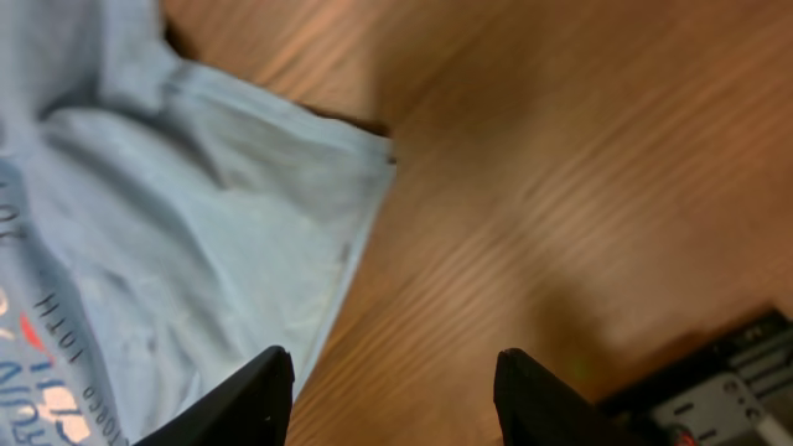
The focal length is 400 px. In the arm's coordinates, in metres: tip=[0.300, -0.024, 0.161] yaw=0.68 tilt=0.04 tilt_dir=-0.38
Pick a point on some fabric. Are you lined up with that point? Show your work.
Fabric: at (191, 196)
Going straight down, the gripper lands at: (389, 155)
Offset right in the picture ≈ -0.129 m
Offset up in the picture ≈ -0.026 m
Picture right, in the arm's axes = (cos(yaw), sin(yaw)) = (cos(0.68), sin(0.68)) = (0.778, 0.629)
Picture up, in the arm's axes = (-sin(yaw), cos(yaw)) = (-0.629, 0.778)
Move = offset right × picture right + offset up × picture up = -0.129 × (0.778, 0.629) + (-0.026) × (-0.629, 0.778) = (-0.084, -0.101) m
Goal = tip + move = (0.300, -0.024) + (-0.084, -0.101) = (0.216, -0.125) m
Distance to move = √((-0.084)² + (-0.101)²) = 0.131 m
Lined up (within 0.02 m)? 0.131 ≥ 0.02, so no
